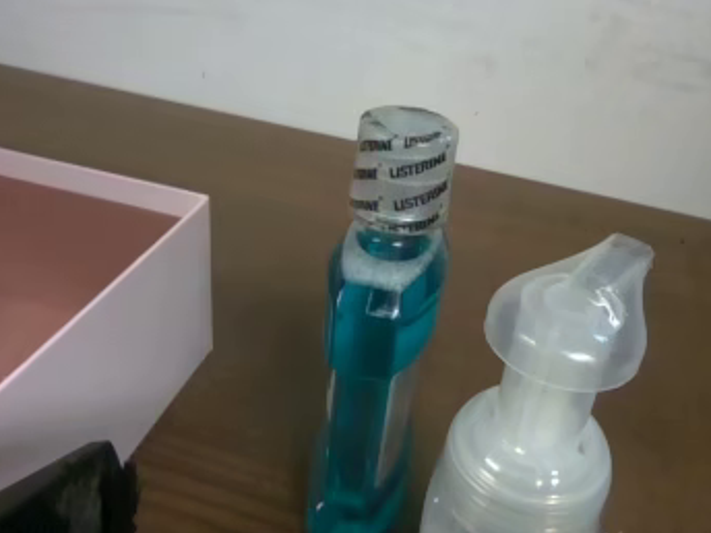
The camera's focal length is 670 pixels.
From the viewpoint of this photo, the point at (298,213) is 50.9 centimetres away.
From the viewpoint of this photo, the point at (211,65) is 64.2 centimetres away.
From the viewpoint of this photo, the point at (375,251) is 21.1 centimetres away.
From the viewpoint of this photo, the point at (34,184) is 35.3 centimetres away.
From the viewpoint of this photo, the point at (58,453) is 25.9 centimetres away.
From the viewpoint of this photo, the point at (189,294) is 32.8 centimetres away.
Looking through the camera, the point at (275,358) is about 37.4 centimetres away.
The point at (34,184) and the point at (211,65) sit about 32.6 centimetres from each other.
